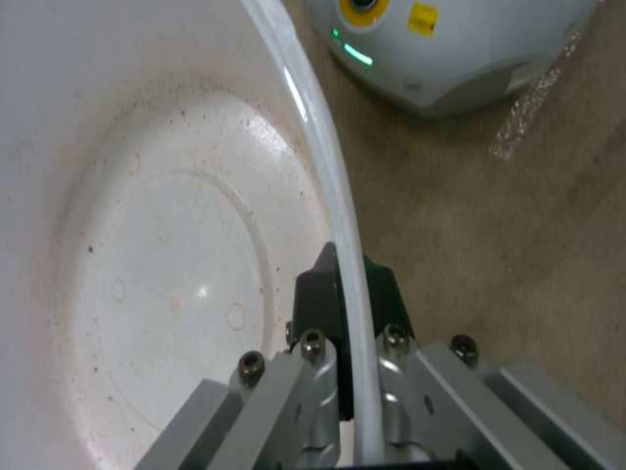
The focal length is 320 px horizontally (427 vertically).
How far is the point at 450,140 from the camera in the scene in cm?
66.2

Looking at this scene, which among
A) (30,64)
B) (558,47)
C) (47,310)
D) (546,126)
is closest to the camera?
(30,64)

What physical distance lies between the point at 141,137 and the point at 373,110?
58.6 centimetres

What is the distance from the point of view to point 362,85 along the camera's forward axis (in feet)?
2.360

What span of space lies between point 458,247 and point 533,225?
13.8cm

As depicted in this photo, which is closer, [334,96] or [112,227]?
[112,227]

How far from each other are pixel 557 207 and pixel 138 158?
702 millimetres

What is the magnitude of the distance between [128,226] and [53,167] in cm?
4.9

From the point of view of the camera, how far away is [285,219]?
0.635 feet

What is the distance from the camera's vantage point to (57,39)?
169 mm

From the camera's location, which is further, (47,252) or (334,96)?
(334,96)

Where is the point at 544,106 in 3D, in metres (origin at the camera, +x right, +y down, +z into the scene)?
(0.444, -0.187, 0.605)

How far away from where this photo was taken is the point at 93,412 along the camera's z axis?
21.0 centimetres

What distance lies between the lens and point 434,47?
47.7 cm

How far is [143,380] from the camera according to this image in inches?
8.15

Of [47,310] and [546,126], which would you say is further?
[546,126]

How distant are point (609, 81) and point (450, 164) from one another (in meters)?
0.280

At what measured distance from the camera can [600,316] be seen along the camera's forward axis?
0.588m

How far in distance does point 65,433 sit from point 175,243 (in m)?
0.116

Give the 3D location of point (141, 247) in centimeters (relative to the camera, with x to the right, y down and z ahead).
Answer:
(-11.3, 0.5, 21.0)

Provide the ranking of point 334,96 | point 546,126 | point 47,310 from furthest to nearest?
1. point 334,96
2. point 546,126
3. point 47,310

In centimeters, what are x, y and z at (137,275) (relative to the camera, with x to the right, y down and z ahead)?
(-11.6, 1.9, 21.0)

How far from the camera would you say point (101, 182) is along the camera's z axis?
0.211 meters
